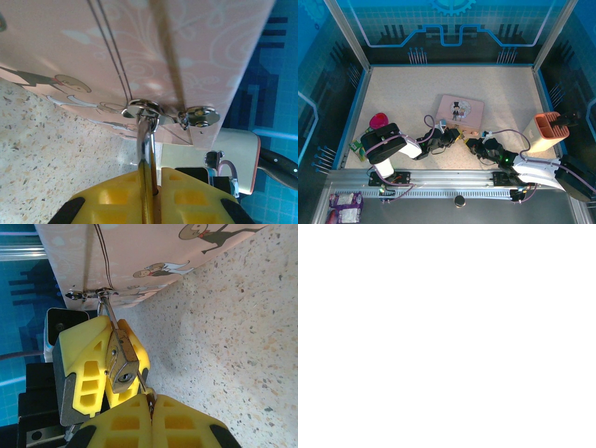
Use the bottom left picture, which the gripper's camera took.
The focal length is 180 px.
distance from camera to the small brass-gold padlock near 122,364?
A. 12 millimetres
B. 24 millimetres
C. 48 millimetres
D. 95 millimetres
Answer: D. 95 millimetres
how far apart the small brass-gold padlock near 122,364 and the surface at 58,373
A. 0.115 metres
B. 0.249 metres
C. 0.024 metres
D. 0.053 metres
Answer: D. 0.053 metres
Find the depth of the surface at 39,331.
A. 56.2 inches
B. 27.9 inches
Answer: B. 27.9 inches
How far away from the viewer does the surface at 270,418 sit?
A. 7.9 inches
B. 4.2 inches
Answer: B. 4.2 inches
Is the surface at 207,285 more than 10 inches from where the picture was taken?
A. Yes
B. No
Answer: B. No
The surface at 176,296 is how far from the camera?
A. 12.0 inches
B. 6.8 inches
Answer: B. 6.8 inches
